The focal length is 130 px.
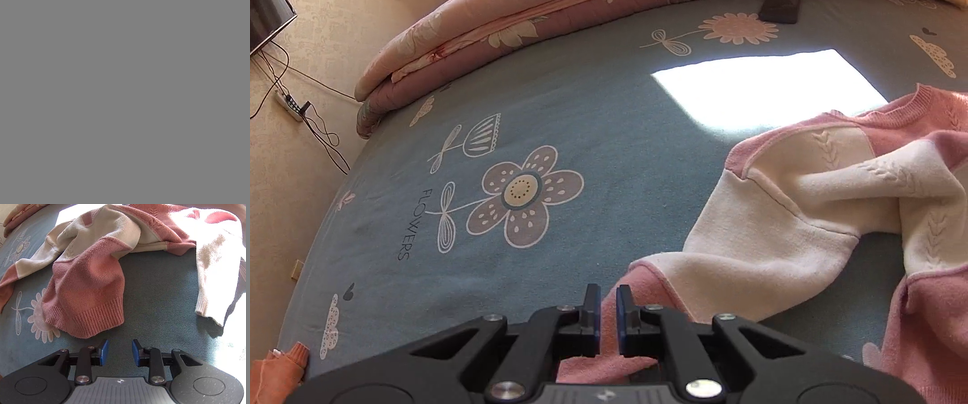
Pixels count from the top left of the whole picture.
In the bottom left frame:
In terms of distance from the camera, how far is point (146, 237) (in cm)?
22.0

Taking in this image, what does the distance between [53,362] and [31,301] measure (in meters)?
0.287

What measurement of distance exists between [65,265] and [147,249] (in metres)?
0.162

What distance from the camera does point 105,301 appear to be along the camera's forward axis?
184 mm

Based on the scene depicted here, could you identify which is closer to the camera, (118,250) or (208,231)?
(118,250)

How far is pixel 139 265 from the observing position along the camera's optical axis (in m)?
0.238

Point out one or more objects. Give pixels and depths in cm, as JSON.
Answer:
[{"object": "ribbed hem", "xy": [94, 322], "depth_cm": 18.0}]

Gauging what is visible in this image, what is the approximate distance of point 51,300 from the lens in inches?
9.79

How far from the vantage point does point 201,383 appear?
0.046 meters

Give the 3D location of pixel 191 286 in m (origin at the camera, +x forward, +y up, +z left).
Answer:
(0.207, 0.035, -0.124)

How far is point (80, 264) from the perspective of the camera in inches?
6.25

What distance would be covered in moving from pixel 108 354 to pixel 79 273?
5.24 inches

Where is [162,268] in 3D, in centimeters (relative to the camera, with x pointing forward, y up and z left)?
(22.6, 6.7, -7.5)

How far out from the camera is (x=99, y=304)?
18.3 centimetres

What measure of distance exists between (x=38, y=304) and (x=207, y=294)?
0.369 metres

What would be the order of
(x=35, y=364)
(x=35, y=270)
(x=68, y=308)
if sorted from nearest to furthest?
1. (x=35, y=364)
2. (x=68, y=308)
3. (x=35, y=270)

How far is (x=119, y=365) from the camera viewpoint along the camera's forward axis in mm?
186

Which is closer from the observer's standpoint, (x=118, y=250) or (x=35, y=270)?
(x=118, y=250)
